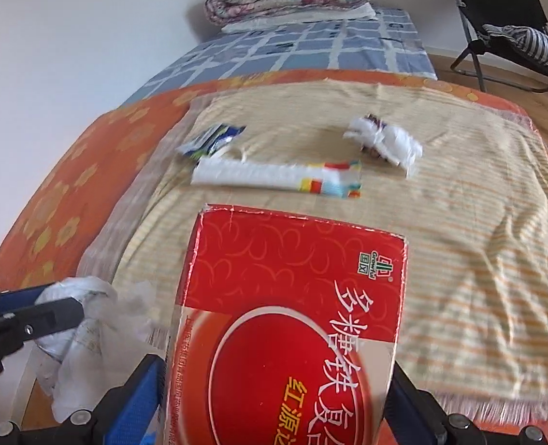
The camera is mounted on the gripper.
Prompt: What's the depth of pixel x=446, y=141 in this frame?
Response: 0.351 metres

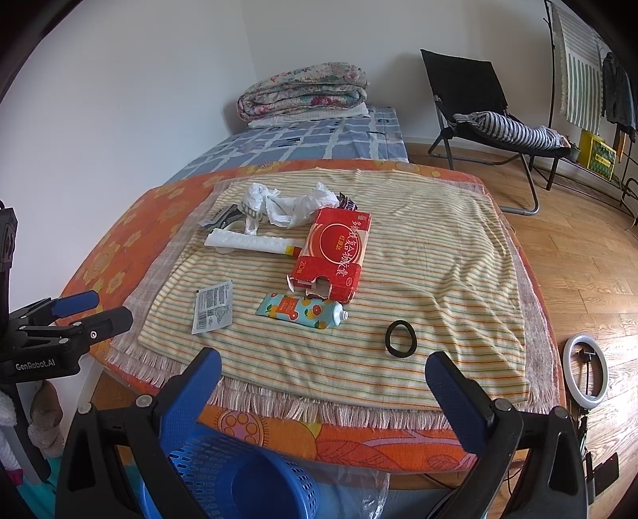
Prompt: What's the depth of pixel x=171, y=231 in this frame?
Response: 0.503 metres

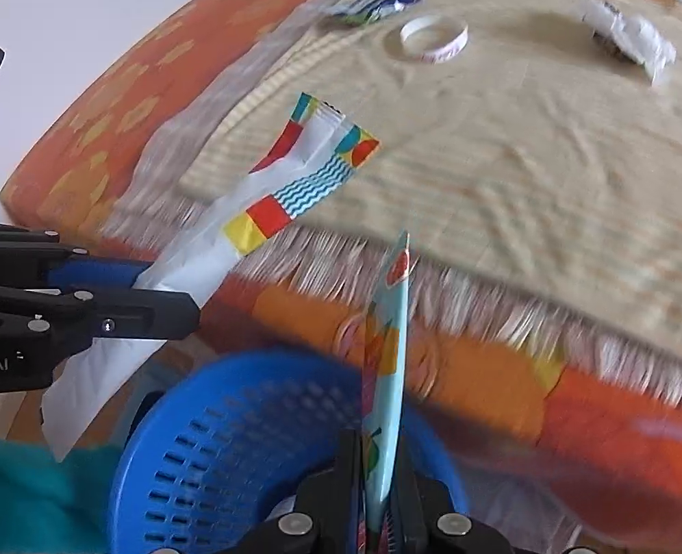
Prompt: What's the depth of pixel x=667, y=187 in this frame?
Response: 0.190 metres

